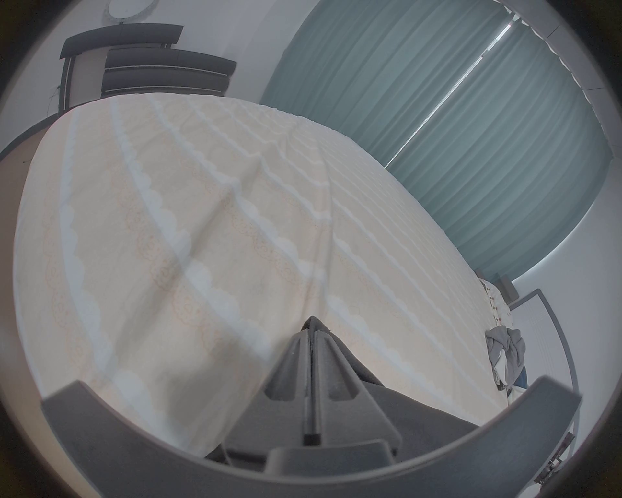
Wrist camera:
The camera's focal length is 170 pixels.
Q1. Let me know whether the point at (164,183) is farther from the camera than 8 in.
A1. Nope

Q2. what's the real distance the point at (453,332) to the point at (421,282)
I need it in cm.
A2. 12.8 cm

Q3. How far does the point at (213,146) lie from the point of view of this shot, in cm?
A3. 19.6 cm

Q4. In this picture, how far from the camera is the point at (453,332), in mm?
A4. 246 mm

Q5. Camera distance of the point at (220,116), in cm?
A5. 25.9 cm

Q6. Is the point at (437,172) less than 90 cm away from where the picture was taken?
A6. Nope

